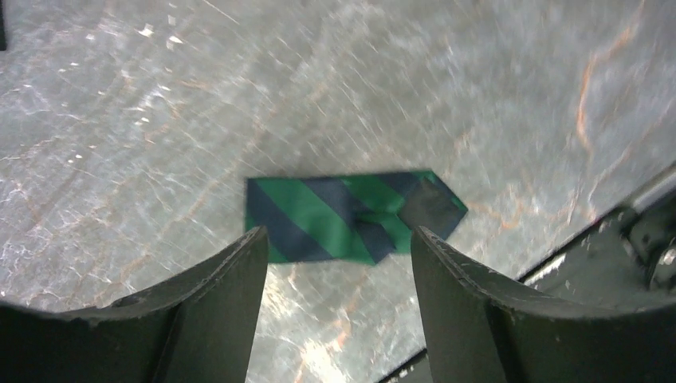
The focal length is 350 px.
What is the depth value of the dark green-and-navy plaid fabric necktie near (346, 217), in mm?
233
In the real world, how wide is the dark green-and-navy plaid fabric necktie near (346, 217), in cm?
7.0
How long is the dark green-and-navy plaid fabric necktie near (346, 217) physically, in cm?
17.6
